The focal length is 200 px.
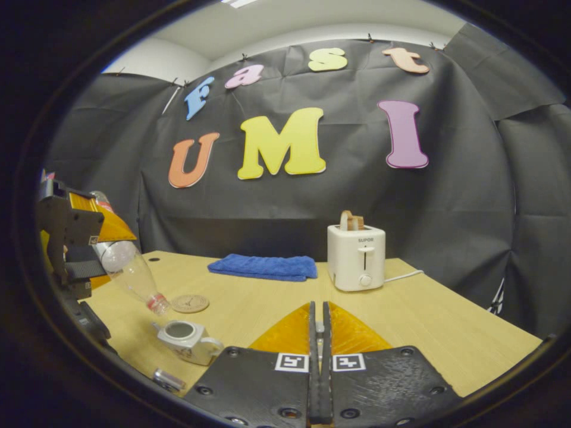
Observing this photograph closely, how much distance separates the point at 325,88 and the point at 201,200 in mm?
780

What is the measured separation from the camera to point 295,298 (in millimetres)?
415

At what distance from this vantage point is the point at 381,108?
23.00 inches

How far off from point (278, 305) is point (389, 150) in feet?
2.107

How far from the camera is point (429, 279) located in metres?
0.404

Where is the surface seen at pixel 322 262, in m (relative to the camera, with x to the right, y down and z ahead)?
(0.138, 0.206, 0.709)

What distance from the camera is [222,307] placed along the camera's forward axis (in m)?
0.369

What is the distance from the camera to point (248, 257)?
0.776 meters

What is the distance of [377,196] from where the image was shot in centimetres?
61.4

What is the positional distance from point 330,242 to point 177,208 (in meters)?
0.777

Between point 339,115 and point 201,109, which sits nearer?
point 339,115

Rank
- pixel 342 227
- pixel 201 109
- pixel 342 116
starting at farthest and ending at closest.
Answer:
1. pixel 201 109
2. pixel 342 116
3. pixel 342 227

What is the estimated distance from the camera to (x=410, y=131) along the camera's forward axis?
541mm

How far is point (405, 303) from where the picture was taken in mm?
312

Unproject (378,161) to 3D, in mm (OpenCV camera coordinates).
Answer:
(311, -215, 601)

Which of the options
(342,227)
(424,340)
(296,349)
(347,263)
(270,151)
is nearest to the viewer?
(296,349)

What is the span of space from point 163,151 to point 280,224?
2.743ft

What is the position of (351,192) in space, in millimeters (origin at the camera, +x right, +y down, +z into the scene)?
(226, -89, 646)

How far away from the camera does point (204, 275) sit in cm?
58.3

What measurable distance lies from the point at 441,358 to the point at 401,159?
2.142ft

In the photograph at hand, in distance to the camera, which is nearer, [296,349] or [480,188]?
[296,349]

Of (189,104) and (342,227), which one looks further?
(189,104)

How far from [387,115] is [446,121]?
0.800 ft
